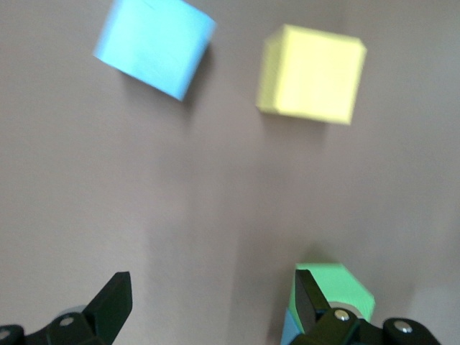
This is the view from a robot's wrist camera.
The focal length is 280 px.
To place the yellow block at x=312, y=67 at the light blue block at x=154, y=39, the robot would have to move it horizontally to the left in the image.
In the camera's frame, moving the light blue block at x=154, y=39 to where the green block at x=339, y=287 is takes 16 centimeters to the right, 21 centimeters down and 10 centimeters forward.
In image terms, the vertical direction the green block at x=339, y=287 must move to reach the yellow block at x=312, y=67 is up.
